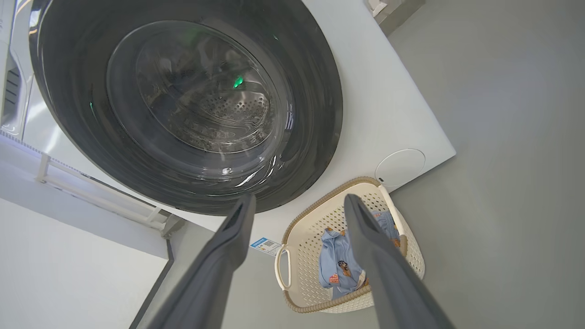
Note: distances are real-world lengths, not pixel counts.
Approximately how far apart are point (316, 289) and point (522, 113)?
559mm

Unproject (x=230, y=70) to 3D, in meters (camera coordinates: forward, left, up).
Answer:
(0.378, 0.106, 0.154)

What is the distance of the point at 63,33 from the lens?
0.270 meters

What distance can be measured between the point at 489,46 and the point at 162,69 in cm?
77.7

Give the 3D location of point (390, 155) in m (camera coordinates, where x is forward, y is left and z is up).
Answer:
(0.464, -0.195, 0.015)

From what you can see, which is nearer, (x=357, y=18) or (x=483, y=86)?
(x=357, y=18)

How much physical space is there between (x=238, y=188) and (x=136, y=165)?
0.657 ft

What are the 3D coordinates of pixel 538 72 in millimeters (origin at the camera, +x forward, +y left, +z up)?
(454, -511, 187)

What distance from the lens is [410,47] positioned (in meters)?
0.842

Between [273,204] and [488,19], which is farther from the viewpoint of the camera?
[488,19]

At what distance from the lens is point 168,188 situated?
0.465 metres

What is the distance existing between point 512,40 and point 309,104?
0.595 metres

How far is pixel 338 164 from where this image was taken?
0.472 meters

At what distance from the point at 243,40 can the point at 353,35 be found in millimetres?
151

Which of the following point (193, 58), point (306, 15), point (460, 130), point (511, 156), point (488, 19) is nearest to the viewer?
point (306, 15)

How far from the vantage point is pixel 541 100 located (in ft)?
1.392

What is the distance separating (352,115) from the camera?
400 mm

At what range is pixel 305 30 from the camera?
0.274 meters

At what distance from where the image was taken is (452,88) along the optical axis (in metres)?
0.601

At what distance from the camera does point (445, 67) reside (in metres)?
0.660

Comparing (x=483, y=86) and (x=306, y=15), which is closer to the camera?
(x=306, y=15)

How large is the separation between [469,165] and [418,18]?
75.2cm

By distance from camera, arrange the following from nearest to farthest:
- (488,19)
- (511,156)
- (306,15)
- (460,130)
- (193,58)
(306,15) → (193,58) → (511,156) → (460,130) → (488,19)
